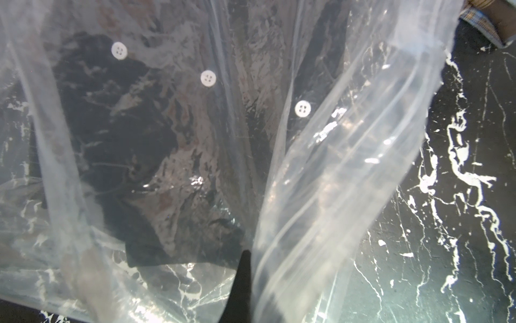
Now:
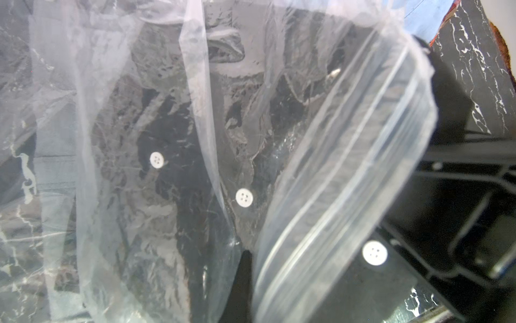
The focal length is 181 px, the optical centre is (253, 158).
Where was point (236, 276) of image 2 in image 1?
moved
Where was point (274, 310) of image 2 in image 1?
moved
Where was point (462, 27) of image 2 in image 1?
out of view
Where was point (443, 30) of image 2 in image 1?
out of view
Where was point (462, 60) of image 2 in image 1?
out of view
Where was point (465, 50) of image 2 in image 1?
out of view
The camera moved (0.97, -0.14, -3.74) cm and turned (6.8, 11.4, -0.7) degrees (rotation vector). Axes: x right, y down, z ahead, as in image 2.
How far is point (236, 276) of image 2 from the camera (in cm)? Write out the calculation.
In image 1: it moved, so can't triangulate
Estimated depth ≈ 7.6 cm
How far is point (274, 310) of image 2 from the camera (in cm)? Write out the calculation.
In image 1: it moved, so can't triangulate
Estimated depth ≈ 6.1 cm
